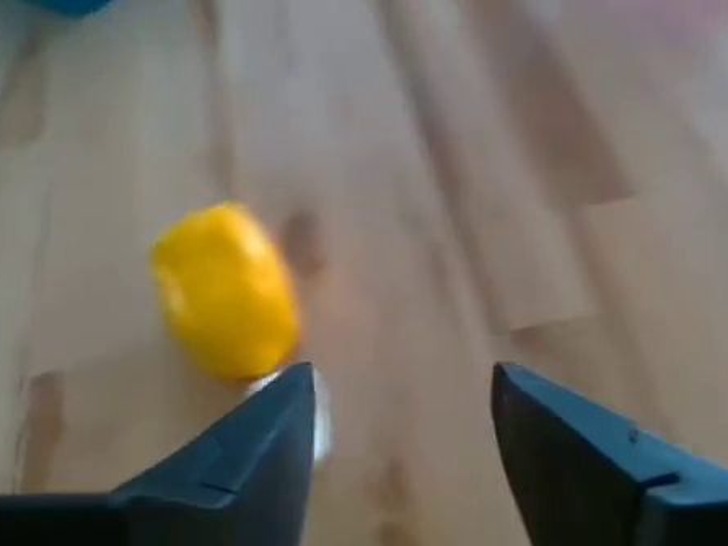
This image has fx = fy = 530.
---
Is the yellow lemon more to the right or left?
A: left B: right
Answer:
A
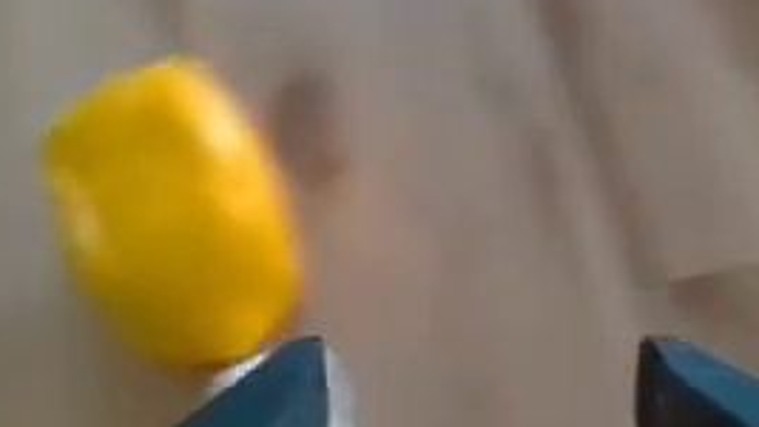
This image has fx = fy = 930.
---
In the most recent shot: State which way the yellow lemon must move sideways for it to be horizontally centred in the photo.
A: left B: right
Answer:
B
